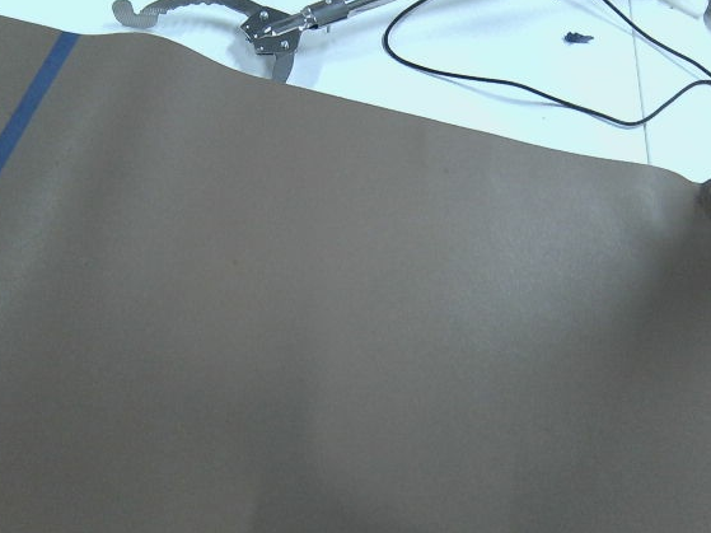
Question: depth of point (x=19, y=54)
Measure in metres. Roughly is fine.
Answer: About 0.31m.

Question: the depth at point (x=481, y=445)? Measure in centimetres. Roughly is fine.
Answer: Roughly 25cm from the viewpoint.

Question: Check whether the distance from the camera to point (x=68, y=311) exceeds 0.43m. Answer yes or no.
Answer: No

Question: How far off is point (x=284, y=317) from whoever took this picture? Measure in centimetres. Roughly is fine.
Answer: I'd say 26cm.

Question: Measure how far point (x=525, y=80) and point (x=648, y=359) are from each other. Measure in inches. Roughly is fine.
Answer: It's about 12in.

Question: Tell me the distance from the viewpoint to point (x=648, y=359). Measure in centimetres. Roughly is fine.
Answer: It's about 28cm away.

